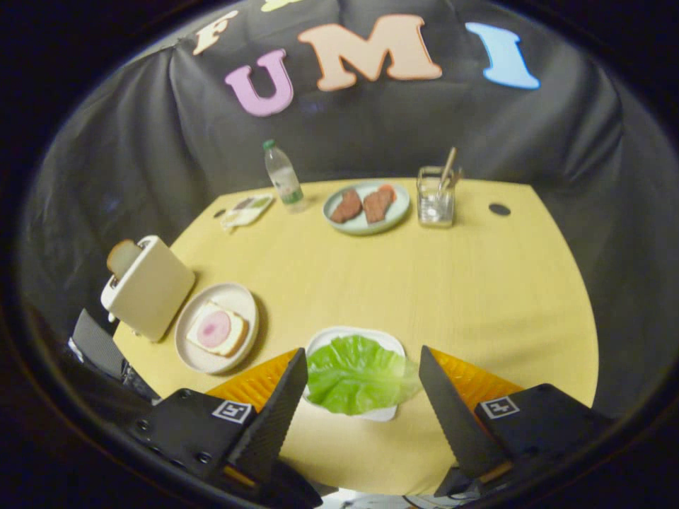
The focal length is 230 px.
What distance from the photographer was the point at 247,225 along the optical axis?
0.634 metres

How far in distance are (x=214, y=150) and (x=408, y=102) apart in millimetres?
781

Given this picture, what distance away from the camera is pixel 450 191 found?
414 mm

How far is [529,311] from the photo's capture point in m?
0.263

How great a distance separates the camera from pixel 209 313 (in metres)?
0.378

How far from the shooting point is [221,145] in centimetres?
77.0

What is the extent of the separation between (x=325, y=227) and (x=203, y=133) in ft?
2.611

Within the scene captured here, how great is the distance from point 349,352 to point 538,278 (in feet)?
1.188

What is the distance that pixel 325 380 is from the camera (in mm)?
262

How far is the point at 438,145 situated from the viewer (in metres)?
0.579

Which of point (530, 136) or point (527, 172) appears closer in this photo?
point (530, 136)

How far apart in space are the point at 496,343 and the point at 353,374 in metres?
0.205

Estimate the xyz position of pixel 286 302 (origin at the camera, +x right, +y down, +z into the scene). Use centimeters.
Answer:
(-9.3, 9.4, 39.0)

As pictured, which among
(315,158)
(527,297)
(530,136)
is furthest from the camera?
(315,158)

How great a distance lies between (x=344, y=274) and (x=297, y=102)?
64.7 centimetres

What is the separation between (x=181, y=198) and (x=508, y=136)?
4.159ft

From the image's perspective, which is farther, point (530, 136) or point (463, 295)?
point (530, 136)

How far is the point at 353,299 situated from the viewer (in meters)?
0.365

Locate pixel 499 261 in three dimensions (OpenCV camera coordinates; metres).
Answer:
(0.294, 0.011, 0.355)

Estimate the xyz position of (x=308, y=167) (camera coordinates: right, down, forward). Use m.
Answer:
(-0.120, -0.357, 0.780)

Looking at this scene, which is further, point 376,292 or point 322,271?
point 322,271

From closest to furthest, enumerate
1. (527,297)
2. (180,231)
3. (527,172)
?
(527,297) → (527,172) → (180,231)

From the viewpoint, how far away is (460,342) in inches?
10.41
